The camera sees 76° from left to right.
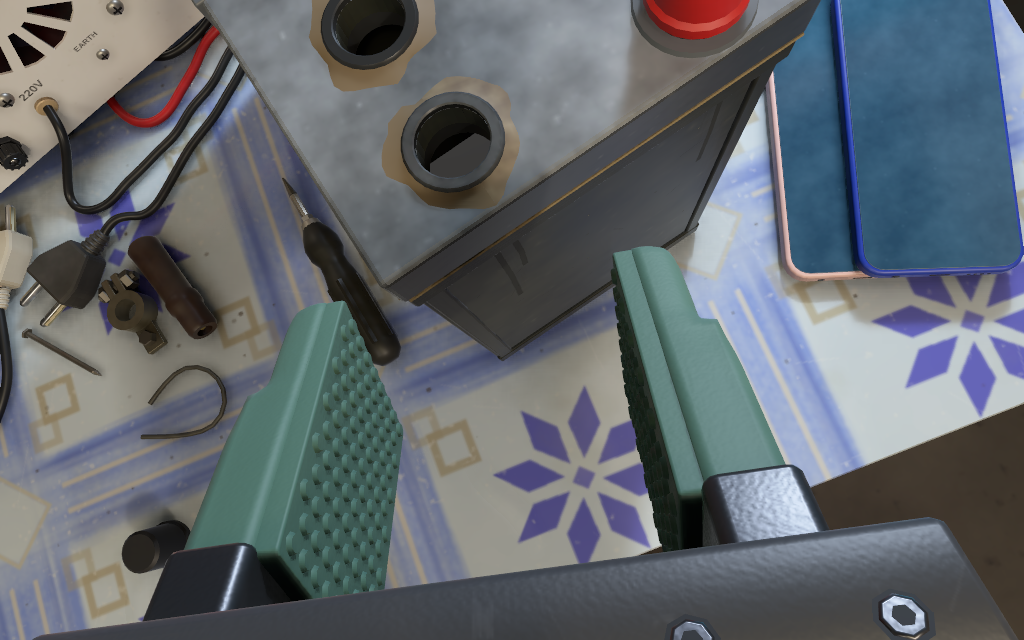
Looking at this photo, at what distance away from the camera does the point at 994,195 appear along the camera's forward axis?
1.041ft

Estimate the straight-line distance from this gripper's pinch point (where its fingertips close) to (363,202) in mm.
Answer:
56

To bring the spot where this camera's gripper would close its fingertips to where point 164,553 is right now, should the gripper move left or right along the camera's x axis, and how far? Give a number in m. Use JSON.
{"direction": "left", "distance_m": 0.175}

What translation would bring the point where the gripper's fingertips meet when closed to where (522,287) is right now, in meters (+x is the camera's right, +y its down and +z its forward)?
(0.007, -0.018, 0.115)

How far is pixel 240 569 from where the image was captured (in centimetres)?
7.9

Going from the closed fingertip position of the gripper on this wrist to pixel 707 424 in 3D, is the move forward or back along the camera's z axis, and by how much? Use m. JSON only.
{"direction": "back", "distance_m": 0.048}

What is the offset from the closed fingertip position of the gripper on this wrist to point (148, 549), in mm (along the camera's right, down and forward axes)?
(-181, 110, 202)

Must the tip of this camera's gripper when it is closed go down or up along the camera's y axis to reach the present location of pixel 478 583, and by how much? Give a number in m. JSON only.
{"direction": "down", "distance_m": 0.020}

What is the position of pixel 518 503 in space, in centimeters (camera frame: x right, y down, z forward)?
(0.3, 9.4, 33.9)

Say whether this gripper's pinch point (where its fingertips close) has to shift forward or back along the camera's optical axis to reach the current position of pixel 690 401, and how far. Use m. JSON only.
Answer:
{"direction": "back", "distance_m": 0.045}

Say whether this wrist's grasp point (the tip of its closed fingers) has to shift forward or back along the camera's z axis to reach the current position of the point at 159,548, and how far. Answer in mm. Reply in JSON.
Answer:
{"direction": "forward", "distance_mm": 203}

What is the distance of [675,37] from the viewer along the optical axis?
0.156 meters

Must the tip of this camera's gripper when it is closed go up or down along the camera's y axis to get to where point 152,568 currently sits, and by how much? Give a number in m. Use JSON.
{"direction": "down", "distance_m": 0.120}

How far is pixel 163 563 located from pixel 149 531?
0.061 feet

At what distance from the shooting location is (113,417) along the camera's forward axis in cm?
37.6

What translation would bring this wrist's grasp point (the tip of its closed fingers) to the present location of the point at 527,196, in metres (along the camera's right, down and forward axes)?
(0.007, -0.036, 0.028)

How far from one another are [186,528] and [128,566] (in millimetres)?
32

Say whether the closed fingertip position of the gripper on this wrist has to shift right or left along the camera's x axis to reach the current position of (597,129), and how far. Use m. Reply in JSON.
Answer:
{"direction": "right", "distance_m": 0.023}

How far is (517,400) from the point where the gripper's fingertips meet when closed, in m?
0.220
